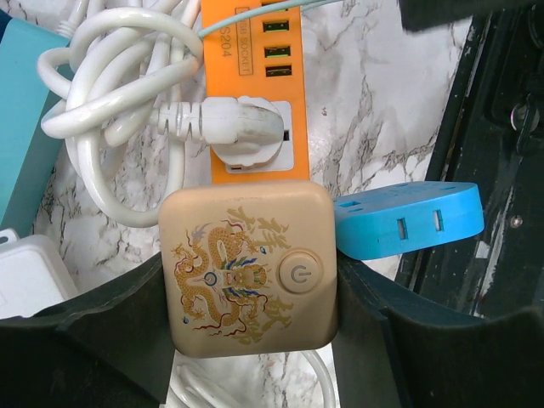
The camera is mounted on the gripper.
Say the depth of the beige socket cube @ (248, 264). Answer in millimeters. About 103 millimeters.
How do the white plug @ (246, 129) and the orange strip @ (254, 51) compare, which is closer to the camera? The white plug.
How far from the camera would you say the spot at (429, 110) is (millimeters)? About 295 millimeters.
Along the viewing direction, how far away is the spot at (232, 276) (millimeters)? About 103 millimeters.
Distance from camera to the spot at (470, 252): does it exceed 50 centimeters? No.
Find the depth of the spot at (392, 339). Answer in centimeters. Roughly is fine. About 7 centimeters.
